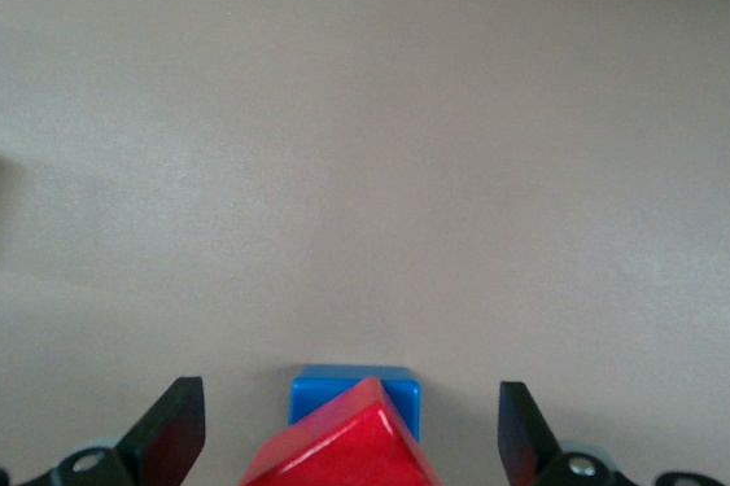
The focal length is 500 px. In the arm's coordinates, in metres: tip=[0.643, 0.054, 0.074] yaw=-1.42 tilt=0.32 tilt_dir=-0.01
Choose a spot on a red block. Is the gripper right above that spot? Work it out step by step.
Red block: at (348, 462)
Going straight down, the gripper lands at: (356, 393)
Gap right in the picture ~ -0.002 m
Gap up in the picture ~ -0.016 m
Picture right, in the arm's axes = (cos(yaw), sin(yaw)) = (cos(-1.42), sin(-1.42)) = (0.150, -0.989)
Picture up, in the arm's axes = (-sin(yaw), cos(yaw)) = (0.989, 0.150)
Move = gap right * picture right + gap up * picture up = -0.002 * (0.150, -0.989) + (-0.016) * (0.989, 0.150) = (-0.016, 0.000) m
Target = tip + move = (0.643, 0.054) + (-0.016, 0.000) = (0.627, 0.054) m
Length of the move = sqrt((-0.016)**2 + 0.000**2) = 0.016 m
Lined up (within 0.02 m)? 0.016 < 0.02, so yes
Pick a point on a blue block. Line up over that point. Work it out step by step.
Blue block: at (318, 382)
Going straight down, the gripper lands at: (356, 393)
Gap right in the picture ~ -0.015 m
Gap up in the picture ~ 0.000 m
Picture right, in the arm's axes = (cos(yaw), sin(yaw)) = (cos(-1.42), sin(-1.42)) = (0.150, -0.989)
Picture up, in the arm's axes = (-sin(yaw), cos(yaw)) = (0.989, 0.150)
Move = gap right * picture right + gap up * picture up = -0.015 * (0.150, -0.989) + 0.000 * (0.989, 0.150) = (-0.002, 0.015) m
Target = tip + move = (0.643, 0.054) + (-0.002, 0.015) = (0.641, 0.069) m
Length of the move = sqrt((-0.002)**2 + 0.015**2) = 0.015 m
Lined up before the move (within 0.02 m)? 0.015 < 0.02, so yes
